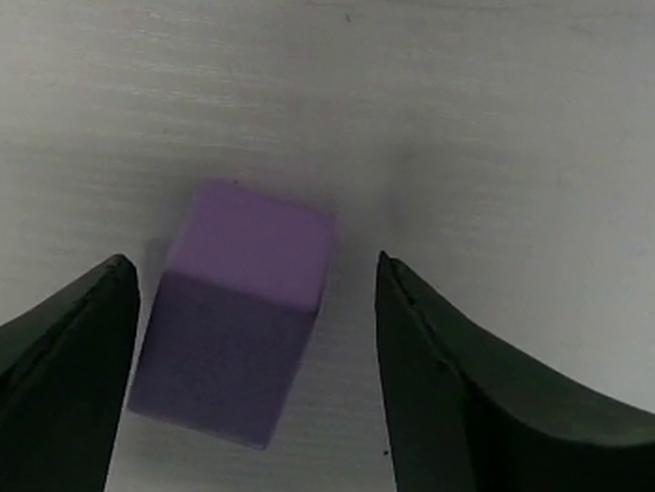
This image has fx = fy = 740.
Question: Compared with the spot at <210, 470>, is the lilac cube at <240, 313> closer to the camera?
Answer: yes

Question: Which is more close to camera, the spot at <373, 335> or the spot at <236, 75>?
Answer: It's the spot at <236, 75>.

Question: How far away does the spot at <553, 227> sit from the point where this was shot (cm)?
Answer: I'd estimate 15.5 centimeters.

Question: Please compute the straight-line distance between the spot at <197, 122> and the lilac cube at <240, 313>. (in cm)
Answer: Roughly 4.0 centimeters.

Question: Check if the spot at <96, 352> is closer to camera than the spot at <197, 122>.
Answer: yes

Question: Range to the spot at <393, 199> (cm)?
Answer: Close to 15.3 centimeters.

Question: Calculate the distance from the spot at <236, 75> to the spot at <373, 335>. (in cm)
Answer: Roughly 6.4 centimeters in a straight line.

